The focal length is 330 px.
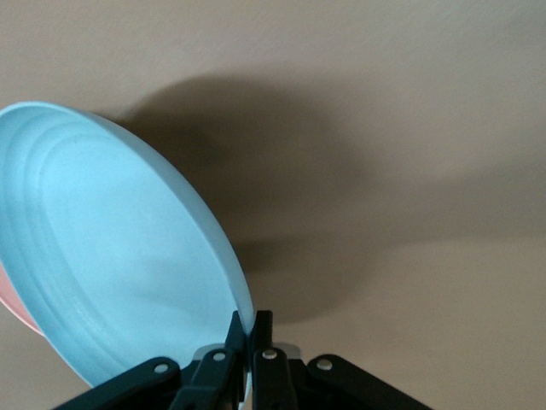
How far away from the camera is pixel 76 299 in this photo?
0.207m

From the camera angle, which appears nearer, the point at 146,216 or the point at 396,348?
the point at 146,216

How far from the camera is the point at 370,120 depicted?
0.651 feet

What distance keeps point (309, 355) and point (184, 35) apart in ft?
0.865

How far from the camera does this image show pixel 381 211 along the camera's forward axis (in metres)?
0.221

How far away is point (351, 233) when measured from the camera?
0.762 feet

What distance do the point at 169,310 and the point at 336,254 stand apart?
0.121 metres

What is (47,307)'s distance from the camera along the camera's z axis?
0.205 m

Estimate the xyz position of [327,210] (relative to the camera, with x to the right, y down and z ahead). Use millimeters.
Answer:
(36, 3, 229)

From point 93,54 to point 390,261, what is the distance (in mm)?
249

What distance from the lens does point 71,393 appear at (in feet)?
1.252

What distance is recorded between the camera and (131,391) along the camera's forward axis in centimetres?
9.7

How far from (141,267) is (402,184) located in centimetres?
16.6

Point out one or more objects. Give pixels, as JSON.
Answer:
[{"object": "pink plate", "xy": [13, 307]}]

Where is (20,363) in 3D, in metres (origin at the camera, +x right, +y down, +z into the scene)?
(-0.295, 0.182, 0.380)

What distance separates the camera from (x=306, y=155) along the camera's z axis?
21.6 cm

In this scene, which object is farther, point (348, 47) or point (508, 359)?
point (508, 359)

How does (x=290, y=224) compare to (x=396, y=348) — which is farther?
(x=396, y=348)
